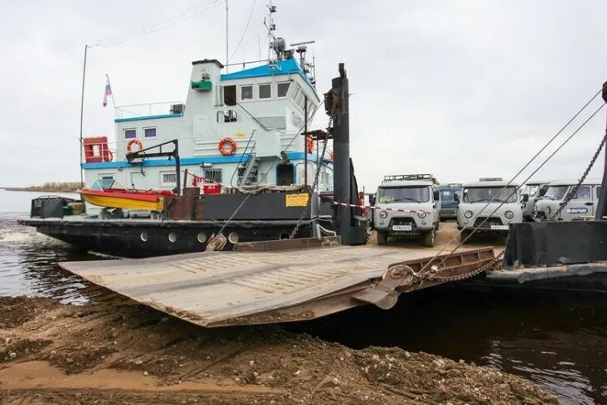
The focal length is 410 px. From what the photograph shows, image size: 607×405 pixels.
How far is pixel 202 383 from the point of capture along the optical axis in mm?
3270

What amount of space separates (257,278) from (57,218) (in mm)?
11835

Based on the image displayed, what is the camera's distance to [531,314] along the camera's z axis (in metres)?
7.24

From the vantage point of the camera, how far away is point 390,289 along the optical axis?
474cm

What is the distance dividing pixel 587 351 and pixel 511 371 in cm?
142

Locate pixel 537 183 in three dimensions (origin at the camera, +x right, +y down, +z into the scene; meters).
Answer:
(8.96, -0.71, 15.97)

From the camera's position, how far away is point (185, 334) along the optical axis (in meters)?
4.28

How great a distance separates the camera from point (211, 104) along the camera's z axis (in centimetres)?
1477

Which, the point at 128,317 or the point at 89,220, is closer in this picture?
the point at 128,317

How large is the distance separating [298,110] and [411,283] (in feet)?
37.0

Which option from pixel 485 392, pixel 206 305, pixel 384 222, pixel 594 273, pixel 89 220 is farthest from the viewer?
pixel 89 220

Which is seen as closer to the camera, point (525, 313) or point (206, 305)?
point (206, 305)

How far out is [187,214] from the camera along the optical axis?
1167 centimetres

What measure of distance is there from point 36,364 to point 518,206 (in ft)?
35.2

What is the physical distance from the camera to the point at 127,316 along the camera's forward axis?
4946mm

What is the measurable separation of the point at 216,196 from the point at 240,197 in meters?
0.76

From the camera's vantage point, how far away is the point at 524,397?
3.26 meters

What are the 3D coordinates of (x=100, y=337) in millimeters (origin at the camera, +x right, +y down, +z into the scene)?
(-2127, 1417, 4288)

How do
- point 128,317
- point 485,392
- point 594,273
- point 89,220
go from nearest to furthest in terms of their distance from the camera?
point 485,392 < point 128,317 < point 594,273 < point 89,220

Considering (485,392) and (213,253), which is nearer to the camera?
(485,392)

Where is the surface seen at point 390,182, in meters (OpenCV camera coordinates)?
(2.41, -0.54, 11.61)

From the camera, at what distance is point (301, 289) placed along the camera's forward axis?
476 centimetres

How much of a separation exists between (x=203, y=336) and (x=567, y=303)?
6.68 meters
